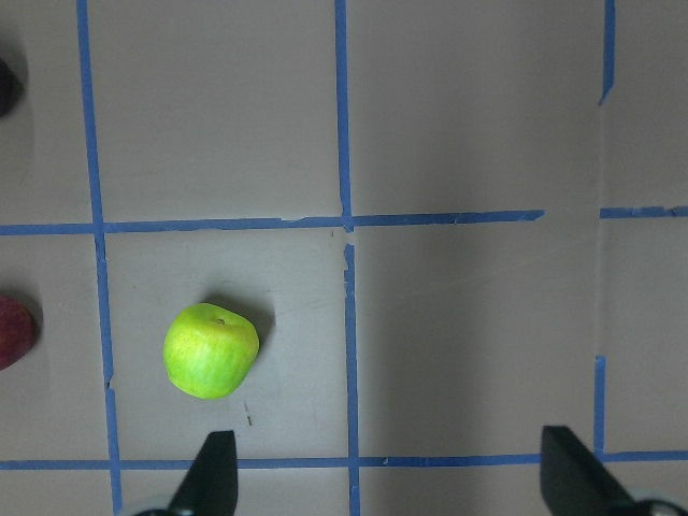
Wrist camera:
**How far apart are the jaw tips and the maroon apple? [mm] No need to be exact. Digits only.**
432

